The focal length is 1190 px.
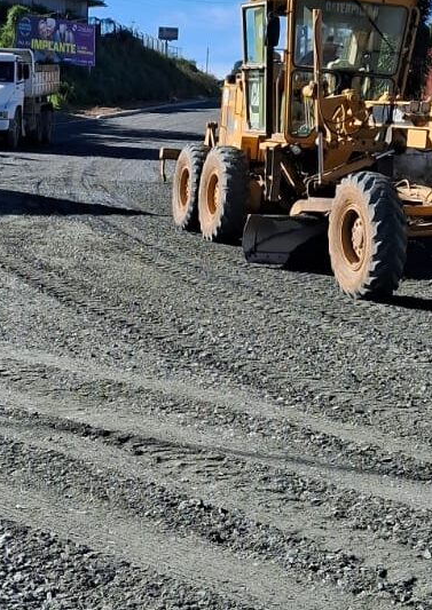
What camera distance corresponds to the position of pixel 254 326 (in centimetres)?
891

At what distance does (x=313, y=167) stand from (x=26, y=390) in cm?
637

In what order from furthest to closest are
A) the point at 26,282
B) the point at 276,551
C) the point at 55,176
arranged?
the point at 55,176 > the point at 26,282 > the point at 276,551

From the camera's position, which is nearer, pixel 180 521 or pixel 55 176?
pixel 180 521

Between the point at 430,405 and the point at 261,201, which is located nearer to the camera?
the point at 430,405

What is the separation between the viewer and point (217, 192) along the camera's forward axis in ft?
43.5

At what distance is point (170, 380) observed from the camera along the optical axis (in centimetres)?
724

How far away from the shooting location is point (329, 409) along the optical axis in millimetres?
6679

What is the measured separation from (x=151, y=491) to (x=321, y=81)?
7.48 m

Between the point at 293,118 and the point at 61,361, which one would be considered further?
the point at 293,118

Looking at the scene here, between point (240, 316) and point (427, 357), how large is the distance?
5.82ft

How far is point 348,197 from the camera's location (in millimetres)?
10469

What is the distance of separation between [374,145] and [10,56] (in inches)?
827

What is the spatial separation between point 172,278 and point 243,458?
17.3 feet

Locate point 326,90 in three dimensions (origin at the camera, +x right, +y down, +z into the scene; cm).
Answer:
(113, -220, 1210)

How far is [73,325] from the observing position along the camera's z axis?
345 inches

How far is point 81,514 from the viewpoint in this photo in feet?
16.5

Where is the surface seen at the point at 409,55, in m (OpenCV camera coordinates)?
(2.03, -2.62, 12.30)

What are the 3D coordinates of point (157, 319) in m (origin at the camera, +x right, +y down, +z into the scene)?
(-0.44, 0.11, 9.04)

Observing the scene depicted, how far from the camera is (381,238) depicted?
9.84 metres

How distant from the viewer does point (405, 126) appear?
36.5 feet

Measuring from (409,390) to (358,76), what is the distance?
5.82 metres

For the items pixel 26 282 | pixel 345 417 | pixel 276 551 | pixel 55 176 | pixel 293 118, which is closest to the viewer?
pixel 276 551
